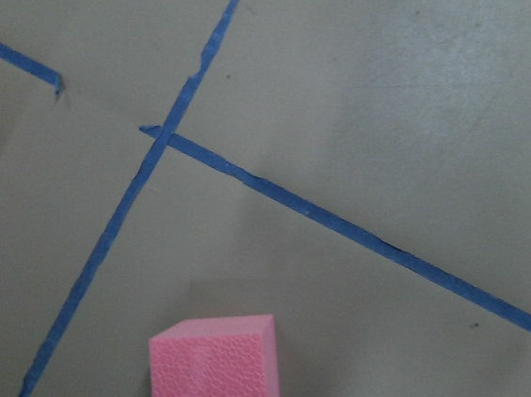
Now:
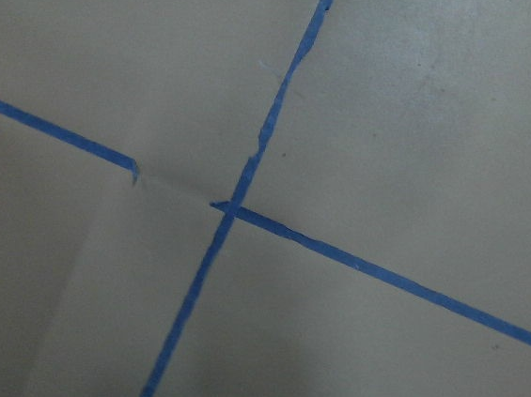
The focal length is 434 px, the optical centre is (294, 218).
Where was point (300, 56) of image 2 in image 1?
out of view
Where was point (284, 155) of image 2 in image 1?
[229, 76]
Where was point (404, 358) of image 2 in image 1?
[356, 328]
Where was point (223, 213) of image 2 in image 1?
[153, 139]
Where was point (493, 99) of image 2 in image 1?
[479, 25]
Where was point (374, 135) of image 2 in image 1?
[335, 59]
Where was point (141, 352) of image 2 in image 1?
[43, 297]
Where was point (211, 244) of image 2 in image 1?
[137, 175]
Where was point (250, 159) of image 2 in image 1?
[189, 78]
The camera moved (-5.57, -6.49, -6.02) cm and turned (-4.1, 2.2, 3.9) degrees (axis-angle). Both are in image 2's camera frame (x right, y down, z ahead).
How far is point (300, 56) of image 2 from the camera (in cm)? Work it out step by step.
In image 1: out of view, so can't triangulate
Depth by eye ≈ 35.2 cm
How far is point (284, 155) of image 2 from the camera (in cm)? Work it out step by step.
In image 1: (229, 76)
Lens distortion: small
Without the rotation = (229, 76) rotated by (4.1, -2.2, -3.9) degrees = (199, 45)
Shift in y = 45 − 155 = -110 px
Pixels from centre = 45 − 218 = -173 px
Depth = (focal length × move down − pixels from centre × move ahead) ÷ shift = (434 × (-6.49) − (-173) × (-6.02)) ÷ (-110) = (-2816.66 − 1041.46) ÷ (-110) = -3858.12 ÷ (-110) = 35.1 cm
